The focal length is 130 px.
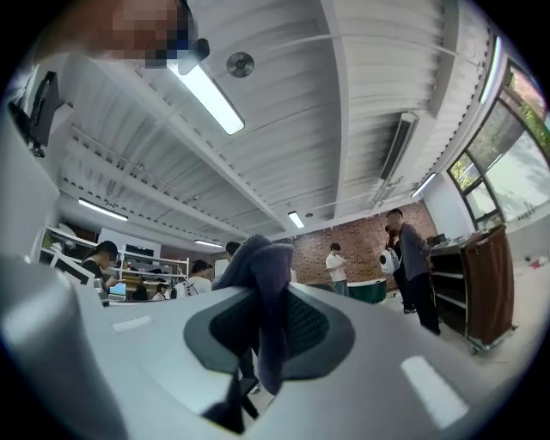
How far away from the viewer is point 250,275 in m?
0.092

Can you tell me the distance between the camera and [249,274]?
0.092 metres

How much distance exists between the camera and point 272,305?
0.292 feet

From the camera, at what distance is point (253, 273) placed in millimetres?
92

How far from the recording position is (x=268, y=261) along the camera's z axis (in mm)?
92

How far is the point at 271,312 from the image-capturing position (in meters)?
0.089

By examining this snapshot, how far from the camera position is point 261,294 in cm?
9.0
